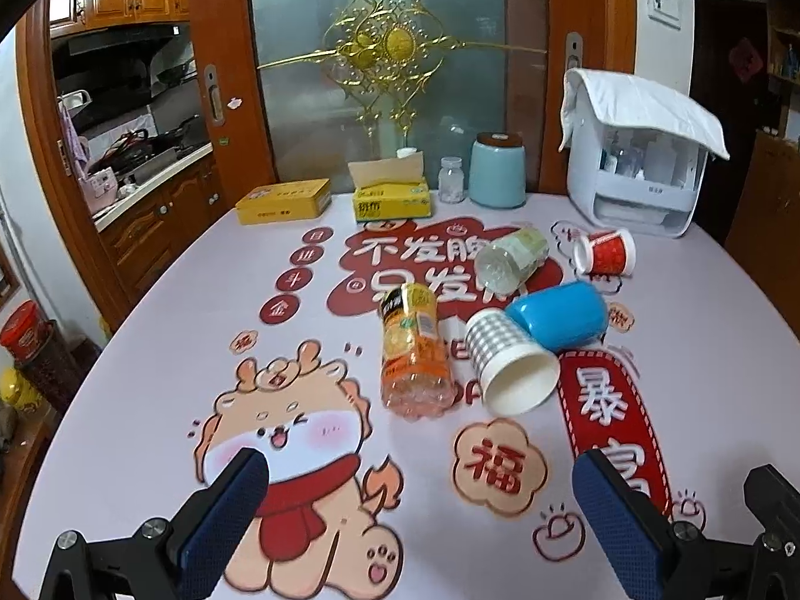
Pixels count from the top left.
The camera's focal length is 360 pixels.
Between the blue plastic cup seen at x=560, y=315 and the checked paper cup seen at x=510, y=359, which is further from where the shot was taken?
blue plastic cup
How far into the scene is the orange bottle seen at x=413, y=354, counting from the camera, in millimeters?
298
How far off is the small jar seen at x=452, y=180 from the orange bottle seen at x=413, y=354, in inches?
18.7
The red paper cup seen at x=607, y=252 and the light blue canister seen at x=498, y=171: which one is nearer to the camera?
red paper cup
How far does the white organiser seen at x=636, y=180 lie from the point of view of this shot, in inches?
19.3
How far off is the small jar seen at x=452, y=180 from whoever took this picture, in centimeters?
63.5
